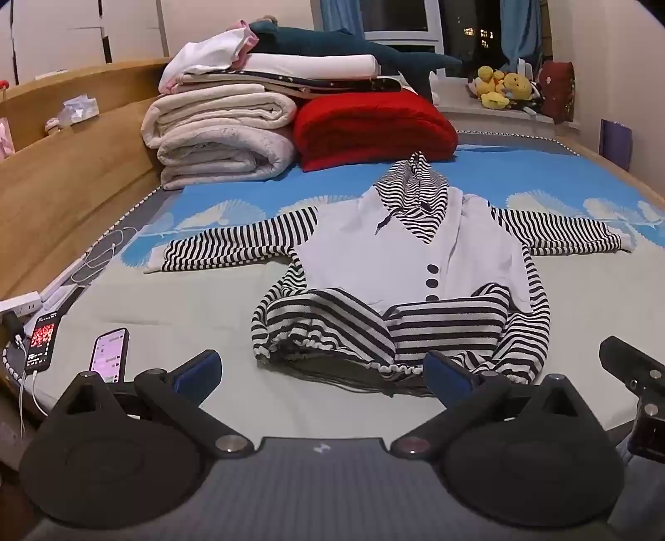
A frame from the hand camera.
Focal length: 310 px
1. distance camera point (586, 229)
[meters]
0.547 m
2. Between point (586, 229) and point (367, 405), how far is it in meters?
0.687 m
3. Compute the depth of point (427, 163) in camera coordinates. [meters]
1.004 m
